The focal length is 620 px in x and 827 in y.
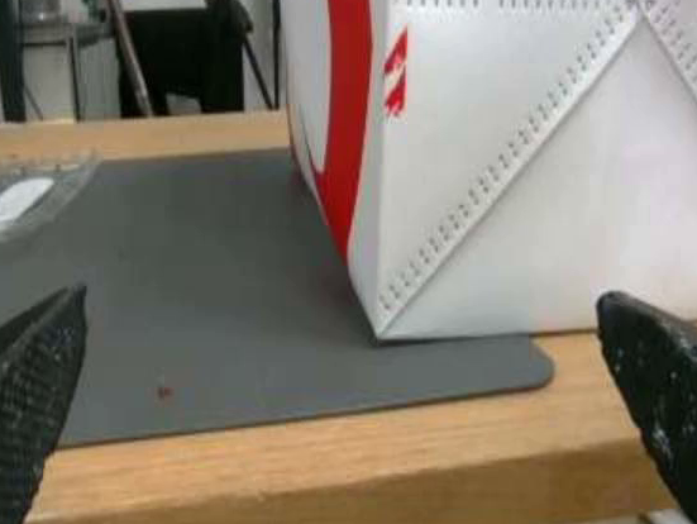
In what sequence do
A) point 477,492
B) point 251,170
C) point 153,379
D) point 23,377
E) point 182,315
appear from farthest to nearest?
point 251,170 → point 182,315 → point 153,379 → point 477,492 → point 23,377

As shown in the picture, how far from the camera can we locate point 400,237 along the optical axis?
227 mm

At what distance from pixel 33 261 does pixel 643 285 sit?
0.302 m

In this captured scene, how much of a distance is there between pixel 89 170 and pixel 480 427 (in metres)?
0.416

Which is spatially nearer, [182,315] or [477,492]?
[477,492]

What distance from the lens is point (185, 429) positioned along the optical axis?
0.191 meters

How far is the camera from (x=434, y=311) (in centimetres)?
23.5

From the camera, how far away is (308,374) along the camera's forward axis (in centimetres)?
22.0

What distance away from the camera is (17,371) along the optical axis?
8.8 centimetres

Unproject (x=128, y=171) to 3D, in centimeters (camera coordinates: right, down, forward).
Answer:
(-19.1, -5.8, 51.3)

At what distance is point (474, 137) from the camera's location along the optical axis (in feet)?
0.735

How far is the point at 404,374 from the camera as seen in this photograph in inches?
8.61

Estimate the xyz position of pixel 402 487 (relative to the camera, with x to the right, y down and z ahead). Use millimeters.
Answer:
(15, 48, 174)

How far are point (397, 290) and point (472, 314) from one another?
0.099 ft

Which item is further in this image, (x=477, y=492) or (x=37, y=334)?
(x=477, y=492)

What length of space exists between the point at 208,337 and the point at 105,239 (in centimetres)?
15.0

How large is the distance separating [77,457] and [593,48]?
0.664ft

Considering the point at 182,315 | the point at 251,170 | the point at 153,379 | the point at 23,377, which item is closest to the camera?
the point at 23,377

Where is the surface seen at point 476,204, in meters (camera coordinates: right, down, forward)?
(0.046, -0.016, 0.229)

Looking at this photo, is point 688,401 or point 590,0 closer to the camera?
point 688,401

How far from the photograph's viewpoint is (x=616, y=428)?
7.56 inches

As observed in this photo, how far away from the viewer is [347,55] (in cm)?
25.4

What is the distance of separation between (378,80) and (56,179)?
361 millimetres
